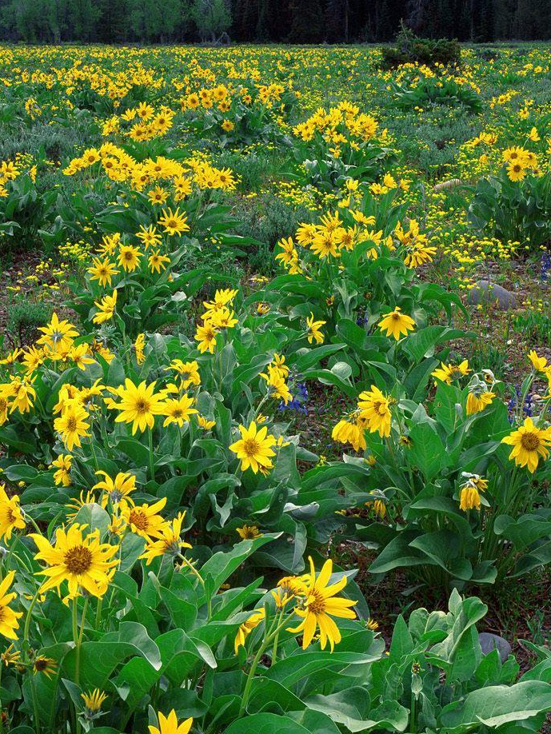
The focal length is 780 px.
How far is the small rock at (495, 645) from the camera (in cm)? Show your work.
Edges: (478, 639), (511, 652)
Actual size: about 12.3 cm
Size in the image = sqrt((511 - 478)^2 + (652 - 639)^2) = 35 px
Distance = focal length * actual size / size in the image = 780 * 12.3 / 35 = 274.1 cm
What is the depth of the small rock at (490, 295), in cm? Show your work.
Edges: (469, 290), (518, 299)
Actual size: about 37.0 cm
Size in the image = sqrt((518 - 469)^2 + (299 - 290)^2) = 50 px
Distance = focal length * actual size / size in the image = 780 * 37.0 / 50 = 577.2 cm
